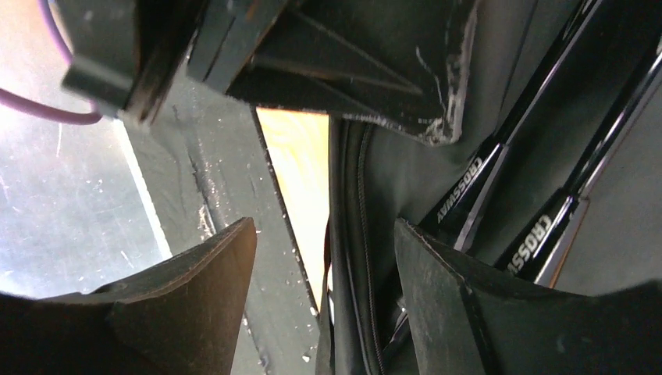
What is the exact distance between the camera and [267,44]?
74 mm

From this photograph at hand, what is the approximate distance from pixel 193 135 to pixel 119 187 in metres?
0.10

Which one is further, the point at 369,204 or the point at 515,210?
the point at 369,204

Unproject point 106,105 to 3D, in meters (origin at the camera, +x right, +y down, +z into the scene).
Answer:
(-0.042, -0.015, 0.062)

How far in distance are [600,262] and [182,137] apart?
0.27 meters

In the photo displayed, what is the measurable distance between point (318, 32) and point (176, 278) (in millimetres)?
68

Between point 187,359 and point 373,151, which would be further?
point 373,151

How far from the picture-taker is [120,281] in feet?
0.27

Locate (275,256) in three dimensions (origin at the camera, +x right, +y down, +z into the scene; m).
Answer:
(-0.038, 0.052, 0.244)

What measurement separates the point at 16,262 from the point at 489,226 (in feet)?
1.60

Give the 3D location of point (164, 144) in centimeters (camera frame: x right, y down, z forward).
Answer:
(-12.5, -3.2, 25.4)

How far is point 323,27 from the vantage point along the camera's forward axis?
0.250 ft

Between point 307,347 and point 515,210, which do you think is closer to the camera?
point 515,210

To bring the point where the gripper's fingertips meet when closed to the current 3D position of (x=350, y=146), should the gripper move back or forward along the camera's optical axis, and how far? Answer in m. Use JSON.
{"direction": "forward", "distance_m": 0.038}

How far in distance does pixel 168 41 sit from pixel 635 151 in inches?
7.71

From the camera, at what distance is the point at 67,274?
34.8 centimetres

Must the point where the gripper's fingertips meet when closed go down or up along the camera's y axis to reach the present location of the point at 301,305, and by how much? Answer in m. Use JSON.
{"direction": "down", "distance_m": 0.070}

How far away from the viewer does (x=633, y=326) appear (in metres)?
0.04

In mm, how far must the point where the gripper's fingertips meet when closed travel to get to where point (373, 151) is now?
67

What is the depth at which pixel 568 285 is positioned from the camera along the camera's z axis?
0.18 metres

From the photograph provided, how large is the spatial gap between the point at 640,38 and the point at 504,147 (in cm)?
6.7

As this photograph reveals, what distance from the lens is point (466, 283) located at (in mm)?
76

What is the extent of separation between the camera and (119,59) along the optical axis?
0.06m

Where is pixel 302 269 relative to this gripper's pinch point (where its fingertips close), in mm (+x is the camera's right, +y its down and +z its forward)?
(-12, 42, 90)

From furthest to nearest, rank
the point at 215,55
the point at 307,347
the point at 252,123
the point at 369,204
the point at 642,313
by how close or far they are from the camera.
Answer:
1. the point at 307,347
2. the point at 252,123
3. the point at 369,204
4. the point at 215,55
5. the point at 642,313

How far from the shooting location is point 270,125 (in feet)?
0.73

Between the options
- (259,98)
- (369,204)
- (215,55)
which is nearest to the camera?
(215,55)
